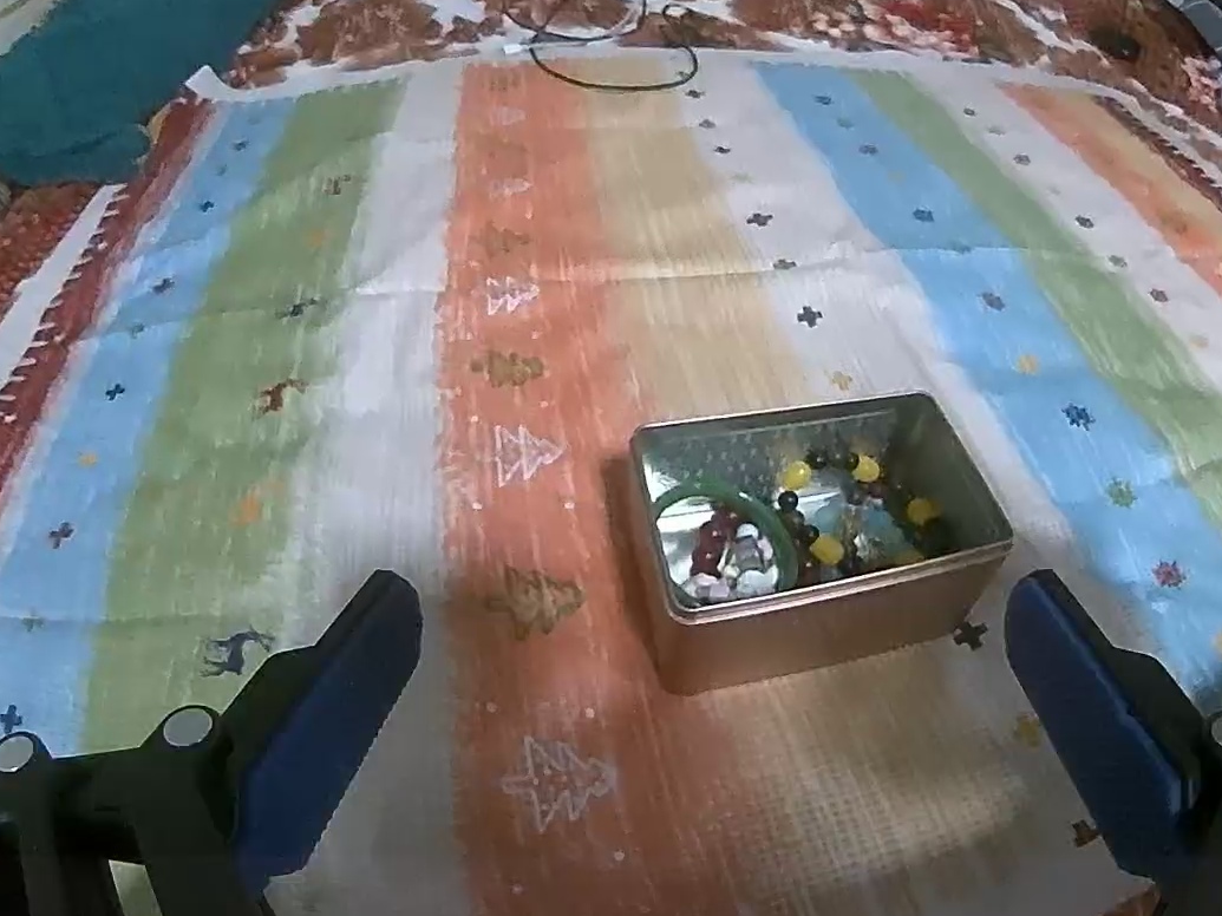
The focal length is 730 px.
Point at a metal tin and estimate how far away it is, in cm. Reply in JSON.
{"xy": [866, 614], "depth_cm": 26.3}
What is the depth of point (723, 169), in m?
0.59
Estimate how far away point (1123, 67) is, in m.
0.97
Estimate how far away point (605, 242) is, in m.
0.49
